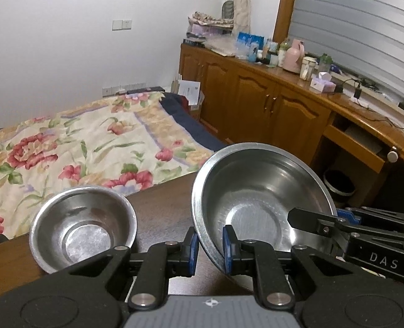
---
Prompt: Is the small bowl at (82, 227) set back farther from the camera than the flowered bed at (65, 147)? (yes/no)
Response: No.

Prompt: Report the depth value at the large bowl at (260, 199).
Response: Approximately 213 mm.

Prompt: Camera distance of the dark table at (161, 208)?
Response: Approximately 313 mm.

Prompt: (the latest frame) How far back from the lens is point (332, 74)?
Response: Approximately 1259 mm.

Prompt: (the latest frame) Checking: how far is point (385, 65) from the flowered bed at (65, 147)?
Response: Approximately 1819 mm.

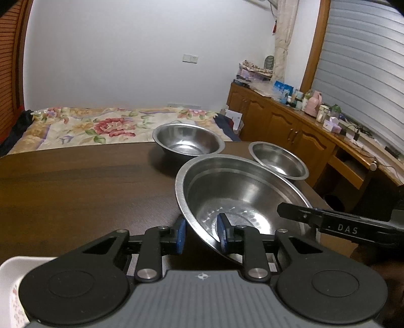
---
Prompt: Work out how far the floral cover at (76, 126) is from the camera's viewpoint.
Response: Approximately 909 mm.

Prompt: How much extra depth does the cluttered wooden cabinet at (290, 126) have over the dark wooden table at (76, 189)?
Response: Approximately 1175 mm.

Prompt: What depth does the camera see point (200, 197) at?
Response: Approximately 223 mm.

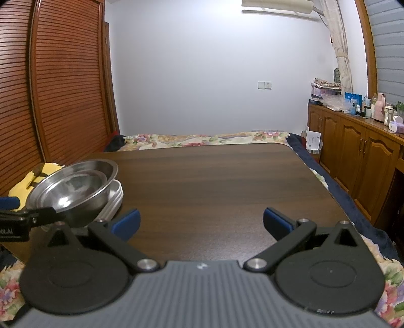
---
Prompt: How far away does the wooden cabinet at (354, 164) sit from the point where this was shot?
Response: Approximately 1155 mm.

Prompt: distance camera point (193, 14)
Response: Approximately 1719 mm.

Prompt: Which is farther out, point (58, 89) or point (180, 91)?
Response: Point (180, 91).

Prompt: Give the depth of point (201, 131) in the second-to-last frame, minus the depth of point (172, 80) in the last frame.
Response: -1707 mm.

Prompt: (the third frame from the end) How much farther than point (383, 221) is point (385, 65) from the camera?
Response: Approximately 846 mm.

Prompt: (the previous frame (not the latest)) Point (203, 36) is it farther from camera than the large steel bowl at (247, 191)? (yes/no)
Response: Yes.

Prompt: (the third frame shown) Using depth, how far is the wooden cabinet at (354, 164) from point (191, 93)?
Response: Approximately 1887 mm.

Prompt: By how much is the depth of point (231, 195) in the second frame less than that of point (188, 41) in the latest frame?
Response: 1633 mm.

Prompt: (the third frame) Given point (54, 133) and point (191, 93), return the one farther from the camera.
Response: Point (191, 93).

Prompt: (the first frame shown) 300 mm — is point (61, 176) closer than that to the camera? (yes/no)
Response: No.

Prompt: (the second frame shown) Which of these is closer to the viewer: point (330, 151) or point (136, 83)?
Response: Point (330, 151).

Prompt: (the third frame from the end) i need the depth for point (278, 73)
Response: Approximately 1317 mm.

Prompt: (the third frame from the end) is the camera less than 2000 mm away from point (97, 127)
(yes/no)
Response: Yes.

